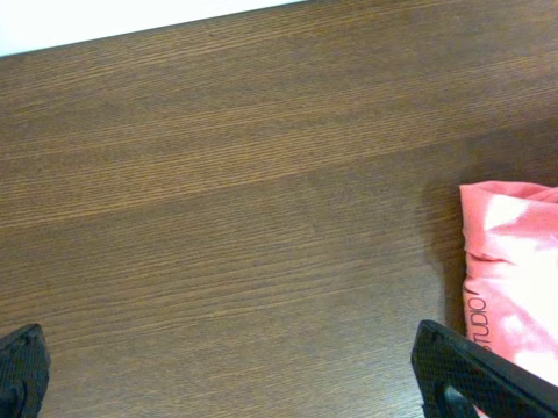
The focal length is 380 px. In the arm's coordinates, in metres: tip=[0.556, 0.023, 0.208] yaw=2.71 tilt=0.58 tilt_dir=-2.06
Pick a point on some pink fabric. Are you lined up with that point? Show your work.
Pink fabric: at (533, 288)
Going straight down, the gripper lands at: (223, 281)
Error right in the picture ≈ 0.225 m
Error up in the picture ≈ -0.002 m
Picture right, in the arm's axes = (cos(yaw), sin(yaw)) = (cos(2.71), sin(2.71)) = (-0.908, 0.418)
Picture up, in the arm's axes = (-sin(yaw), cos(yaw)) = (-0.418, -0.908)
Move = error right * picture right + error up * picture up = 0.225 * (-0.908, 0.418) + (-0.002) * (-0.418, -0.908) = (-0.203, 0.096) m
Goal = tip + move = (0.556, 0.023) + (-0.203, 0.096) = (0.353, 0.119) m
Distance to move = sqrt((-0.203)^2 + 0.096^2) = 0.225 m
Lined up (within 0.02 m)? 0.225 >= 0.02, so no
